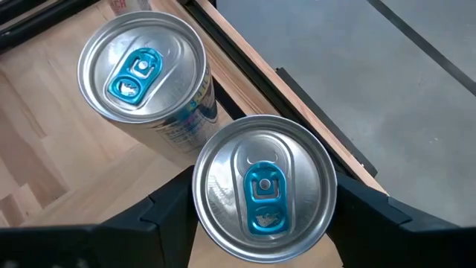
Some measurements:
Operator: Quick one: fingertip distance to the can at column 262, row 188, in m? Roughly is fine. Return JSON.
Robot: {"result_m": 0.02}
